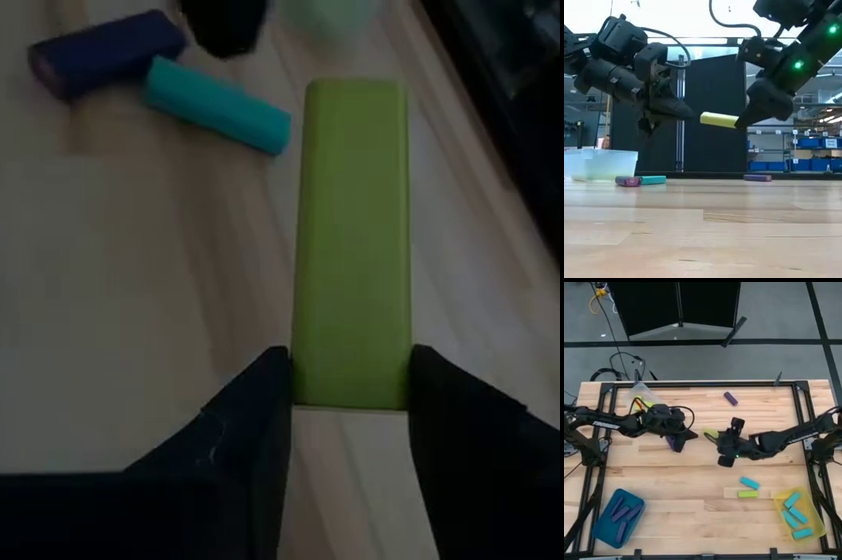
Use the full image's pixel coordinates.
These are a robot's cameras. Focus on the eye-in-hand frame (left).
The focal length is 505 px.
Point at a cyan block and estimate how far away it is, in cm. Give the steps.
Pixel: (217, 106)
Edges: (147, 77), (289, 135)
Span in the image = √((289 - 147)² + (135 - 77)²) = 153 px
True span ≈ 7.6 cm
Depth = focal length × true span / span in the image = 505 × 7.6 / 153 = 25.1 cm
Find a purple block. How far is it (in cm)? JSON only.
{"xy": [107, 50], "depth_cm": 23.5}
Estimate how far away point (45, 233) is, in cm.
19.9
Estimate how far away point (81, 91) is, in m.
0.229
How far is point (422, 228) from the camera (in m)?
0.310
